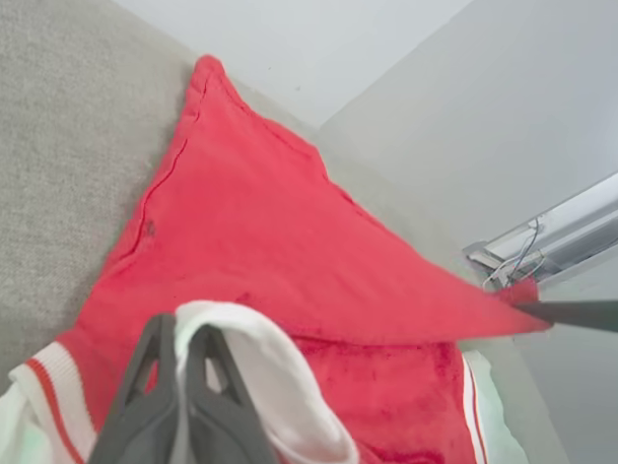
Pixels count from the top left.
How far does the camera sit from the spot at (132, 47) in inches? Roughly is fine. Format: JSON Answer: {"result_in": 11}
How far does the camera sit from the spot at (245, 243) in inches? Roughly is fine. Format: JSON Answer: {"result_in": 10}
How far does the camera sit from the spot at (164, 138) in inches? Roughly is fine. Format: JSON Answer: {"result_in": 10}
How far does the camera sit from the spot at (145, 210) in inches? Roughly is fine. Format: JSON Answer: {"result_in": 8}
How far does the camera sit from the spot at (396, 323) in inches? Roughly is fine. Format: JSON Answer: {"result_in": 13}
